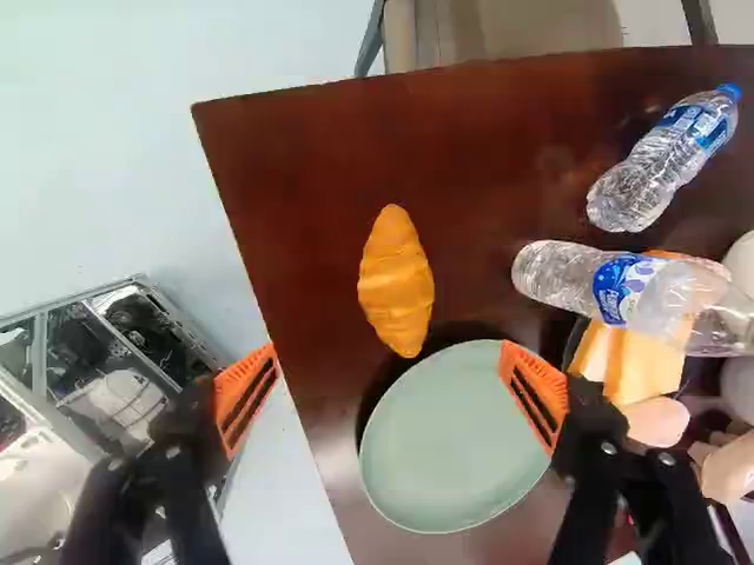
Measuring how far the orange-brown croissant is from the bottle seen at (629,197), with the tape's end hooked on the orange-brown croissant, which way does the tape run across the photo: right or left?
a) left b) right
b
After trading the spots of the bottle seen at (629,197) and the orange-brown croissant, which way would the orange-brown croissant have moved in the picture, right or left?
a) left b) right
b
